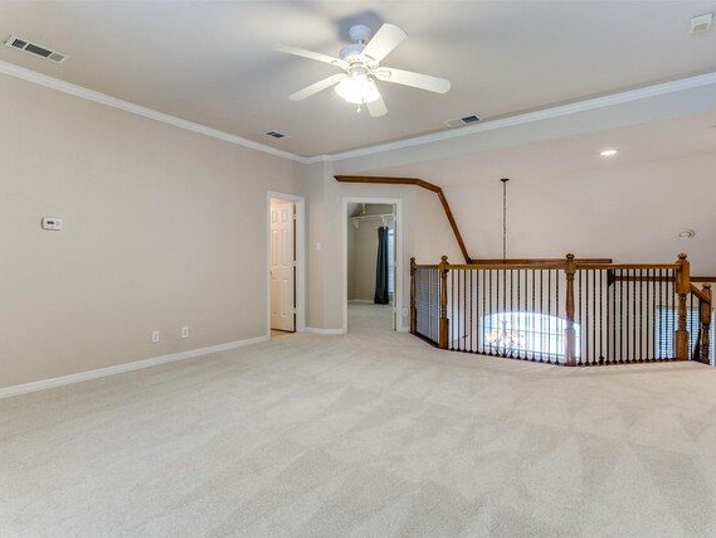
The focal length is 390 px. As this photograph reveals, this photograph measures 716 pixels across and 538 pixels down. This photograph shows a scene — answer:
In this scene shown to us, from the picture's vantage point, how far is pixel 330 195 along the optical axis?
19.3ft

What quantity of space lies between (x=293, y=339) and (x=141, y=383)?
7.16 ft

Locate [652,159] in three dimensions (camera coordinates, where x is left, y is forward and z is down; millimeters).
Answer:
(-3638, 4711, -1352)

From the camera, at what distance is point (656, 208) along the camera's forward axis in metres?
5.37

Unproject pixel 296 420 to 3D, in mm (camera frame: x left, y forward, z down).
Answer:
(421, 2693, 1038)

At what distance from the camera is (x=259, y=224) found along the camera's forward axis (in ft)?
17.6

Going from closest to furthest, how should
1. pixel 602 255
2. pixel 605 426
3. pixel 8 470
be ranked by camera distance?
pixel 8 470 < pixel 605 426 < pixel 602 255

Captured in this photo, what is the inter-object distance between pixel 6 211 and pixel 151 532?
9.98 feet

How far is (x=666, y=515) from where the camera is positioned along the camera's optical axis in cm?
163

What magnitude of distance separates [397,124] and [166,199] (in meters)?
2.70

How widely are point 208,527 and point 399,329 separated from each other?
4.69 meters

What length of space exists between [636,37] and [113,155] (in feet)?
14.9

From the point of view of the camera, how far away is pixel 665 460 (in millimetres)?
2073

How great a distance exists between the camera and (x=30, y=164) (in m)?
3.39

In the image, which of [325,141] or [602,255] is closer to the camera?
[325,141]

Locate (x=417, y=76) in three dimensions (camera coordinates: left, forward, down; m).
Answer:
(-0.40, 2.61, -1.29)

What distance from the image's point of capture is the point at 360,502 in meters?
1.77

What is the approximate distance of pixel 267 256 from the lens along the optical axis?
17.8ft

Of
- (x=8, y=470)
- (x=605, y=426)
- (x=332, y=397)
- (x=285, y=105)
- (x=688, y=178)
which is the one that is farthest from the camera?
(x=688, y=178)

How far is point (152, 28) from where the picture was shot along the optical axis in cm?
269

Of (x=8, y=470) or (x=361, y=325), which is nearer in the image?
(x=8, y=470)

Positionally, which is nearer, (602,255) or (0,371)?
(0,371)

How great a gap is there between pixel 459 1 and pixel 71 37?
106 inches
